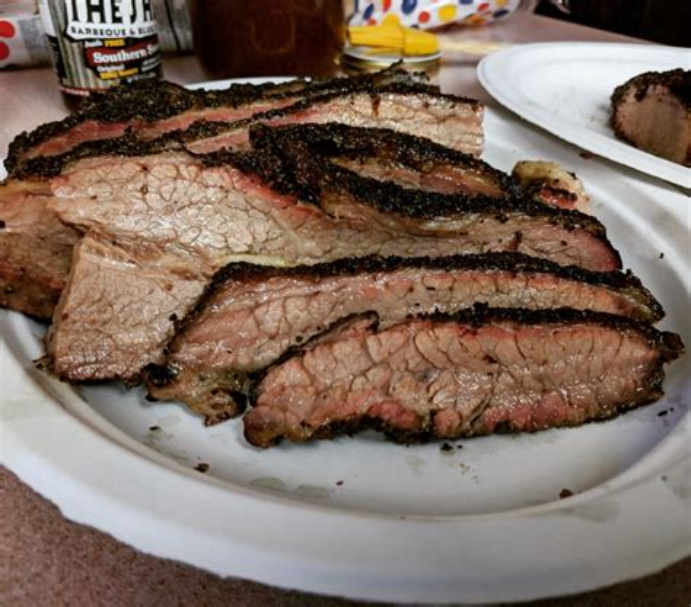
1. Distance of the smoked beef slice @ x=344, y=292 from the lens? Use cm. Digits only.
34.6
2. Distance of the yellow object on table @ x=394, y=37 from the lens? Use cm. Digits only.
62.9
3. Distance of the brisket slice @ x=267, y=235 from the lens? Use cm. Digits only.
35.6
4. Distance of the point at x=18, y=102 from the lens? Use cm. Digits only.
58.2
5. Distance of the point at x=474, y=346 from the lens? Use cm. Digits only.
33.9
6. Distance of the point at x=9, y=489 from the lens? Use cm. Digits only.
30.5
